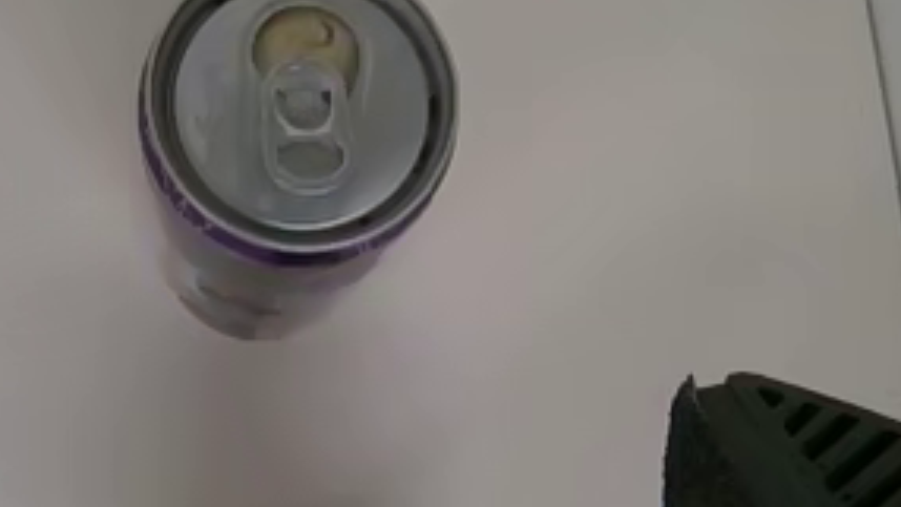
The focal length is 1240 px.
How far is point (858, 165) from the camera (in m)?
0.39
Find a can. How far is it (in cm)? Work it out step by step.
Location: (300, 86)
Edges: (171, 23), (389, 241)
Span in pixels = √((389 - 171)² + (241 - 23)²) = 308 px
Physical span ≈ 5.4 cm
Depth = focal length · physical span / span in pixels = 1240 · 5.4 / 308 = 21.7 cm
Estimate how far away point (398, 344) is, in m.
0.37
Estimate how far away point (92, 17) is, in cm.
36.6
